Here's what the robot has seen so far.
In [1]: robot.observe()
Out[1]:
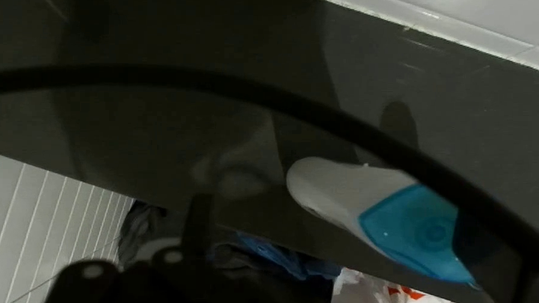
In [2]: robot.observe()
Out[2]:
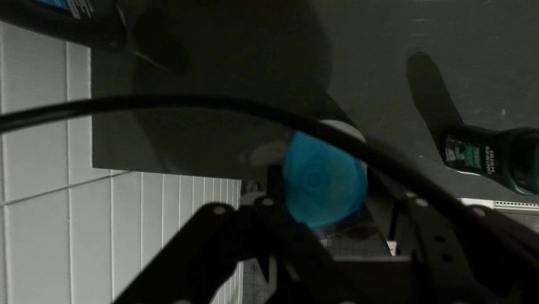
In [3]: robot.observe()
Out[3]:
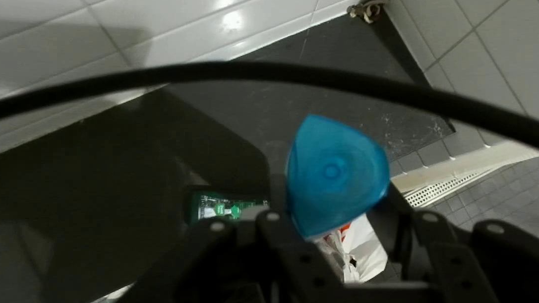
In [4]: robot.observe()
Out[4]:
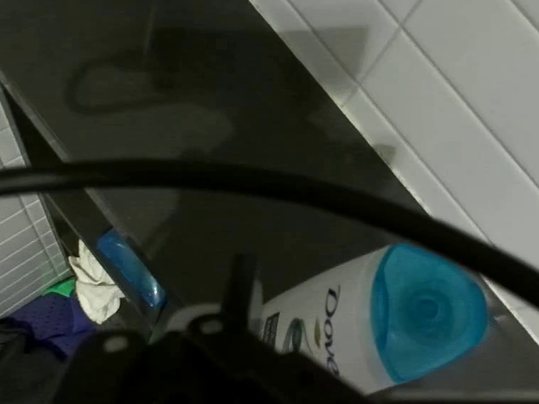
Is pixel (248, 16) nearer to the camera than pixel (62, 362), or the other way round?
pixel (248, 16)
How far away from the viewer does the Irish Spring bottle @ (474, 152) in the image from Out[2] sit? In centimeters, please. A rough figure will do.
26 centimetres
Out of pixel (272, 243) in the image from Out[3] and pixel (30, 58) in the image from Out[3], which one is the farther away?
pixel (30, 58) in the image from Out[3]
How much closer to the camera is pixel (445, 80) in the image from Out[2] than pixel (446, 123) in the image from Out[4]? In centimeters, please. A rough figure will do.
6 centimetres
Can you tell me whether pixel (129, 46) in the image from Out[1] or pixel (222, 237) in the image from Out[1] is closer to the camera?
pixel (129, 46) in the image from Out[1]
